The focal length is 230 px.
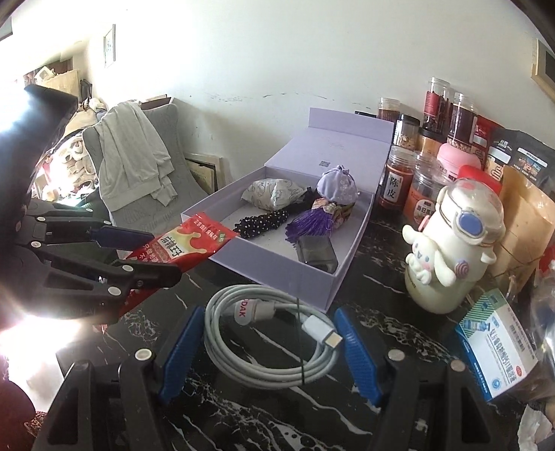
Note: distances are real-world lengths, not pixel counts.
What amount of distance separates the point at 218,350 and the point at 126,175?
90.0 centimetres

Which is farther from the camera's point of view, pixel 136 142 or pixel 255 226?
pixel 136 142

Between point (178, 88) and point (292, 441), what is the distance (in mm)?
1281

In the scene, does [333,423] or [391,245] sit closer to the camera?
[333,423]

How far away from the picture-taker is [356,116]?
517mm

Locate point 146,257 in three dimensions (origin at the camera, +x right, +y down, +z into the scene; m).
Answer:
(-0.107, 0.025, 0.166)

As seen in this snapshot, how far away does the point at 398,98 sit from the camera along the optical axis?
19.11 inches

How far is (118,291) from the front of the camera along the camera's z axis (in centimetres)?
9.1

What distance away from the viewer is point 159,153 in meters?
0.848

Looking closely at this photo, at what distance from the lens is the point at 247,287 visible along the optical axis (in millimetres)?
129

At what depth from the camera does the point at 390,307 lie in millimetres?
253

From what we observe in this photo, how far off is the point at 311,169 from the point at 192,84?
82.8 centimetres

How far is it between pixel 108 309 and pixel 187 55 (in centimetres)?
115.1

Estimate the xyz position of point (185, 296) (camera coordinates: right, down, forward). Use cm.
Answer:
(-11.4, 8.6, 25.9)

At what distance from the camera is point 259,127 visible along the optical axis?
0.794 metres

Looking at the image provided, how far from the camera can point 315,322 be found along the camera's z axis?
0.351ft

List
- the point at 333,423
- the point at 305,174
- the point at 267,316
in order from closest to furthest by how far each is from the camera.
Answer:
the point at 267,316 → the point at 333,423 → the point at 305,174

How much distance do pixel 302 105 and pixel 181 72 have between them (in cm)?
68.0

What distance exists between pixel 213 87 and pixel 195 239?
0.890m

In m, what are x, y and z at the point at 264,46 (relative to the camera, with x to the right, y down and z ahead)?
(-0.036, -0.613, 0.614)

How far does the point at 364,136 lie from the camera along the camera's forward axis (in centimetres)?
52.9

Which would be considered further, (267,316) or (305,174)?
(305,174)

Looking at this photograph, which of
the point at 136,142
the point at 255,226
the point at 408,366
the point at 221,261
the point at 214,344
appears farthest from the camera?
the point at 136,142
